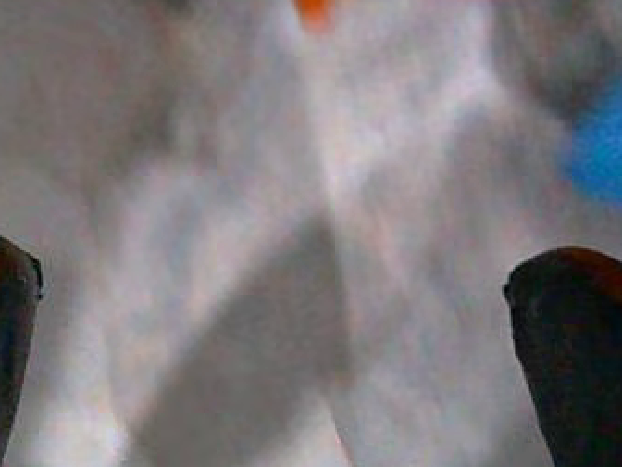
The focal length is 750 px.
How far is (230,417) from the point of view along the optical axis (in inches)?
25.02

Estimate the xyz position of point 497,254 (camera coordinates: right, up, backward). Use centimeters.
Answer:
(15.4, -1.8, -65.1)

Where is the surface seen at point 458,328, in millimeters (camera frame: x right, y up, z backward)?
(121, -79, -639)

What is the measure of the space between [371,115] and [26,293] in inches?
24.28

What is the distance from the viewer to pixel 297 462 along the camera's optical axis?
2.044ft

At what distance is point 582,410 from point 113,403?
60.9 cm

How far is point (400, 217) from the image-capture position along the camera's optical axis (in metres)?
0.667

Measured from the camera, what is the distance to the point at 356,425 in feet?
2.057

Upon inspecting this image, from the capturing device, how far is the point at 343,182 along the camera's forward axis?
680mm

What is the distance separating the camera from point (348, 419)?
2.062 ft

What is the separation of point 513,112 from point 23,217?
1.521ft

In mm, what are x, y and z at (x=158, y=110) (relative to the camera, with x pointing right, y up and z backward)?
(-148, 120, -717)

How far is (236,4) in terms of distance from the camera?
74.1 centimetres

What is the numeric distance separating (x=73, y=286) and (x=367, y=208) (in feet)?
0.918

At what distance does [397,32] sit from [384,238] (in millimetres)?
198

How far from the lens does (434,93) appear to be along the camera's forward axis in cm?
69.5

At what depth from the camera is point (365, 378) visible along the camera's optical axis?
0.635 meters

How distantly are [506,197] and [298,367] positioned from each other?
229 millimetres
